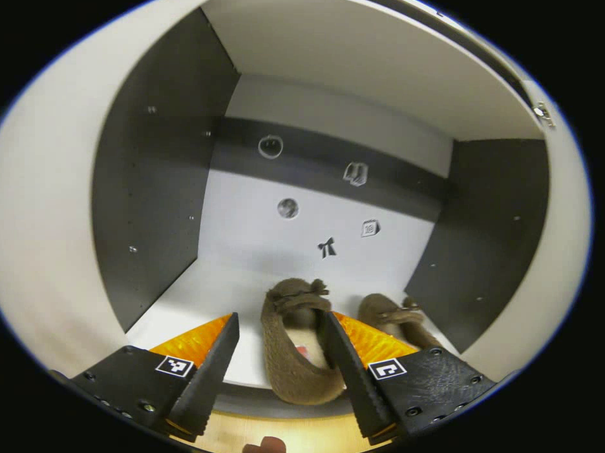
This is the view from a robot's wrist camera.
Prompt: Pick the nearer of the point at (x=175, y=279) and the point at (x=428, y=352).
Response: The point at (x=428, y=352).

Prompt: Q: distance between the point at (x=366, y=374) and the point at (x=278, y=193)? No need to be exact. Say it as you would aloud.
Response: Three hundred thirty-six millimetres.

Prompt: Identify whichever of the point at (x=366, y=374) and the point at (x=242, y=248) lies farther from the camera.
Response: The point at (x=242, y=248).

Prompt: I want to know how far the point at (x=278, y=193) is from the camera. No need to be exact. Say it as you would aloud.
Response: Three hundred sixty-three millimetres.

